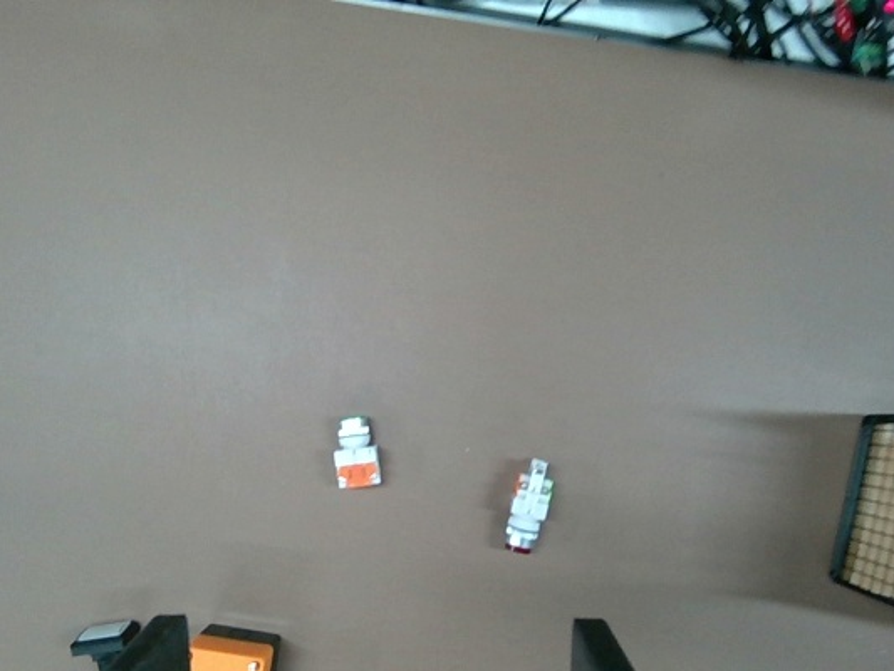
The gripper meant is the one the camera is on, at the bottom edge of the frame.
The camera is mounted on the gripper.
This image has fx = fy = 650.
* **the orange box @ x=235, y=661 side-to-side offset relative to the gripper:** Left 14.7 centimeters.
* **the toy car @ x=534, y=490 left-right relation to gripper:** Right.
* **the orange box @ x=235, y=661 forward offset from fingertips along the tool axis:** 36.7 centimeters.
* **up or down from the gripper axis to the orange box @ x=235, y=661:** Down.
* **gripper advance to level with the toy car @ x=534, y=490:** 39.9 centimeters.
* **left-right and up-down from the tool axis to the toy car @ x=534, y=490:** Right 10.8 centimeters and down 4.3 centimeters.
